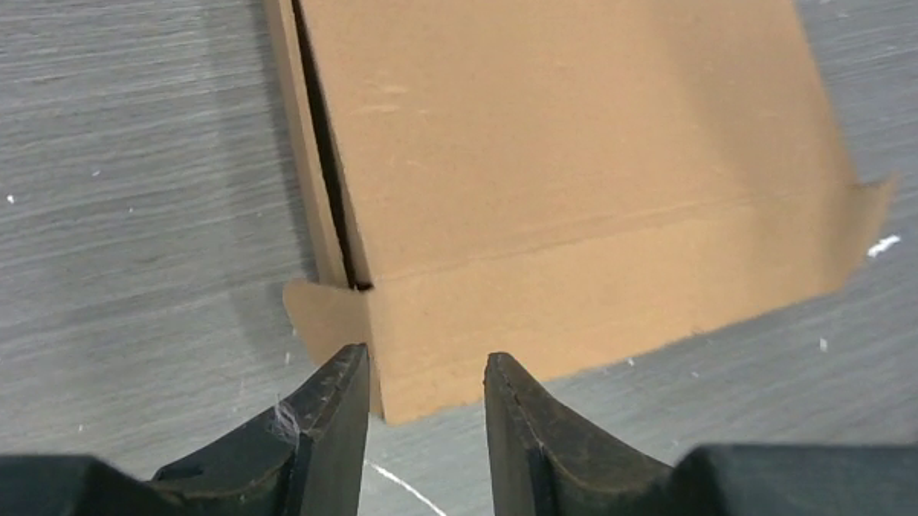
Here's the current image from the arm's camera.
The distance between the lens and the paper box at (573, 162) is 25.6 cm.
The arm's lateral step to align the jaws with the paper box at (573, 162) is 6.3 cm to the right.
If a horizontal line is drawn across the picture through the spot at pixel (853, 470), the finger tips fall above it.
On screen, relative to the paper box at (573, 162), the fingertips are lower.
